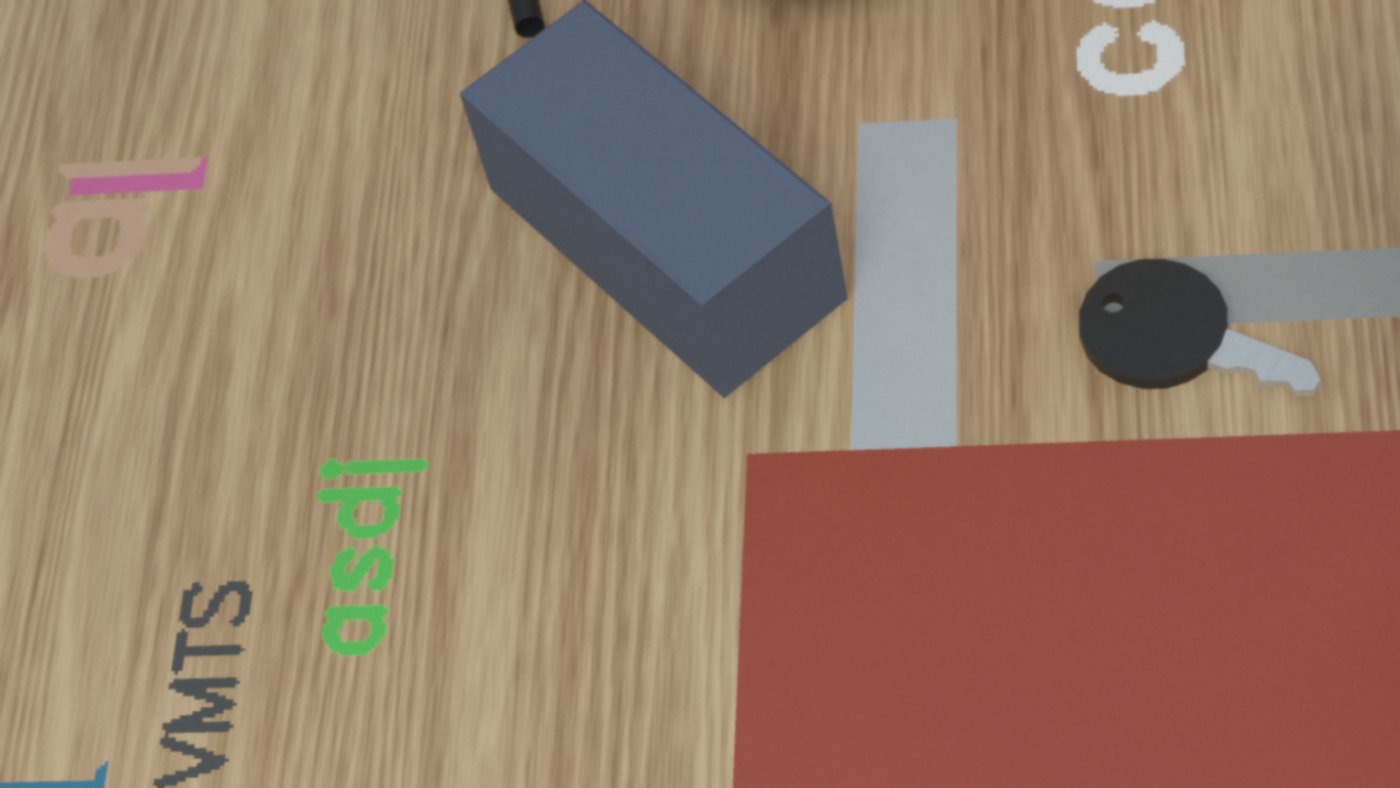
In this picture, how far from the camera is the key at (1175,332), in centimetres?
Close to 55.2 centimeters.

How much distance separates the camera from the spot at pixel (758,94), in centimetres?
Depth: 59.8 centimeters.

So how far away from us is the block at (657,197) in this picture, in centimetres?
Its depth is about 54.8 centimeters.

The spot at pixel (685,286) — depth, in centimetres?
The camera is 53.7 centimeters from the spot at pixel (685,286).

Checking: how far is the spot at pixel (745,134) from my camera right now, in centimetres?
Roughly 55.3 centimeters from the viewpoint.

